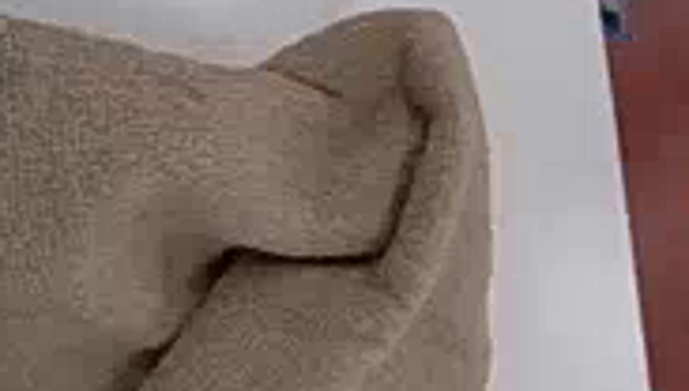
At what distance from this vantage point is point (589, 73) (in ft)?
1.682

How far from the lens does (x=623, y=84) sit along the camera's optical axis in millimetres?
2371

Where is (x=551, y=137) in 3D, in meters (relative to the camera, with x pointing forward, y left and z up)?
(0.477, -0.118, 0.033)

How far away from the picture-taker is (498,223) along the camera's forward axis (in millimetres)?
432

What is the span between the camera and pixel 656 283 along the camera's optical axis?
246.1 centimetres

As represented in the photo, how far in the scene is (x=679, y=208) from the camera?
261.0 centimetres

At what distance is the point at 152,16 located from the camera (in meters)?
0.286

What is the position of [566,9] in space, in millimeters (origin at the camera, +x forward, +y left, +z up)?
(497, -131, 111)

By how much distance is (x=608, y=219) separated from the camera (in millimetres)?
518

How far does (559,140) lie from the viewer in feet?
1.578

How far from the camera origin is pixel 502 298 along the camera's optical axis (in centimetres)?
43.1

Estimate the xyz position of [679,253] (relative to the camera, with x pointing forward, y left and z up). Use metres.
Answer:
(2.591, -1.049, -0.185)
